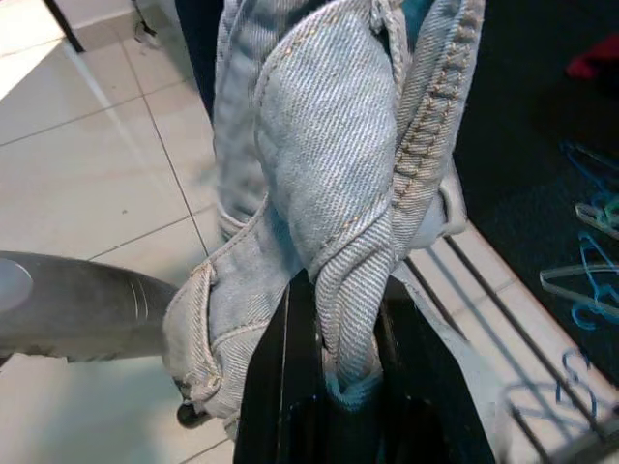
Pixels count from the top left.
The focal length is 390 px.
- the spot at pixel x=184, y=210/the spot at pixel x=343, y=252 farther from lens: the spot at pixel x=184, y=210
- camera depth of the spot at pixel x=487, y=334: 84.2 centimetres
- the spot at pixel x=566, y=213 distance to camera: 97.4 centimetres
- the spot at pixel x=529, y=405 to the spot at pixel x=487, y=334 dist: 14.8 centimetres
